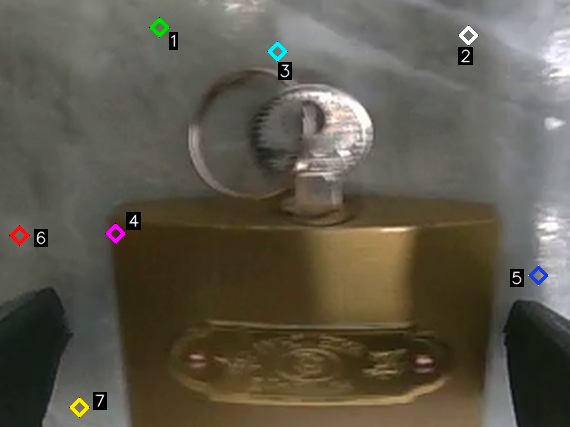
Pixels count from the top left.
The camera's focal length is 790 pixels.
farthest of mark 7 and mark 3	Mark 7.
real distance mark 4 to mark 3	42 mm.
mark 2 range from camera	134 mm.
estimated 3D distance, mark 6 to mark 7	39 mm.
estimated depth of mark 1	136 mm.
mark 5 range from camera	147 mm.
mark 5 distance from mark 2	48 mm.
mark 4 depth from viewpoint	136 mm.
